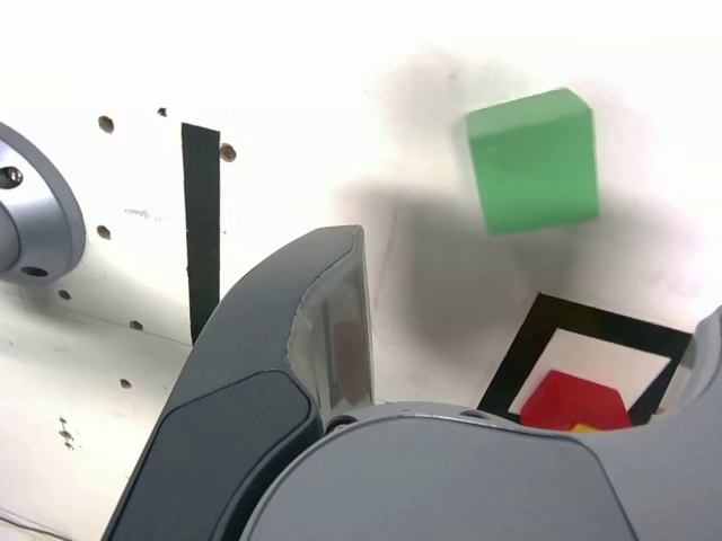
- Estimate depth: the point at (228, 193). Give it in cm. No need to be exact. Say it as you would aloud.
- Twenty-three centimetres.
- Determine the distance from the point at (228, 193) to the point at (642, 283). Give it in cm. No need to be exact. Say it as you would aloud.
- Twenty-one centimetres.
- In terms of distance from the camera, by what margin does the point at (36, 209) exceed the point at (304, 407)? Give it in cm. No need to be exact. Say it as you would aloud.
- Seventeen centimetres.
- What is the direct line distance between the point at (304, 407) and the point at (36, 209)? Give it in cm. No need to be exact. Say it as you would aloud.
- Twenty-four centimetres.
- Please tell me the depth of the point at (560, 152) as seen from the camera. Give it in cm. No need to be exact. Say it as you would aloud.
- Fifteen centimetres.
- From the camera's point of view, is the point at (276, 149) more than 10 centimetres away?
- Yep.
